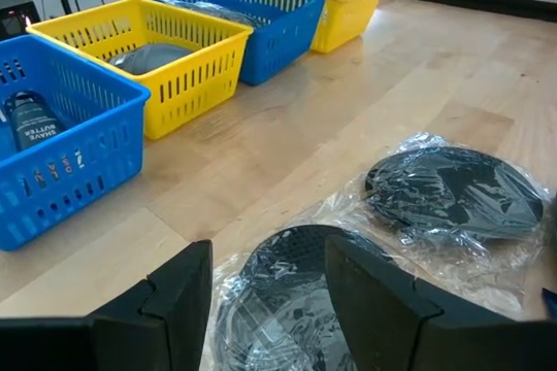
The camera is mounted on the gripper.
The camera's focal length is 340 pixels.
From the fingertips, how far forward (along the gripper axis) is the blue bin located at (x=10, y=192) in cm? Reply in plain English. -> 4.8 cm or so.
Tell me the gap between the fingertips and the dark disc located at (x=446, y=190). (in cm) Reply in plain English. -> Close to 13.6 cm.
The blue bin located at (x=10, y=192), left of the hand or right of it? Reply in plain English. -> Should be left.
